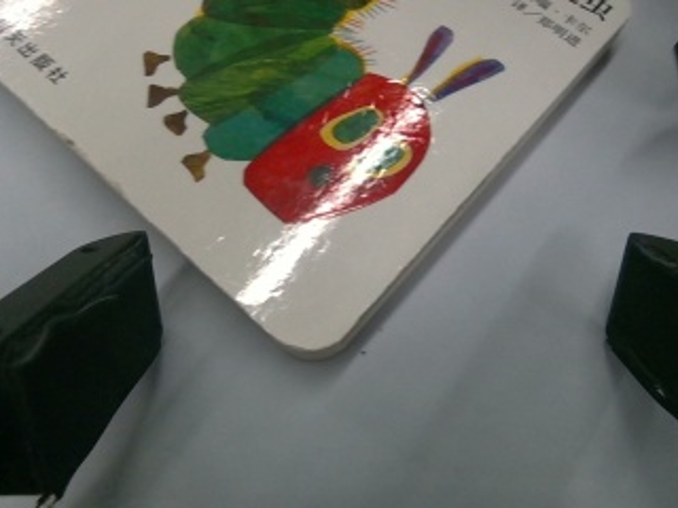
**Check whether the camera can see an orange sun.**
no

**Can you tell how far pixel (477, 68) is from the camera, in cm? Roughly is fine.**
10

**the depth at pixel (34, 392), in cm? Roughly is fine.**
6

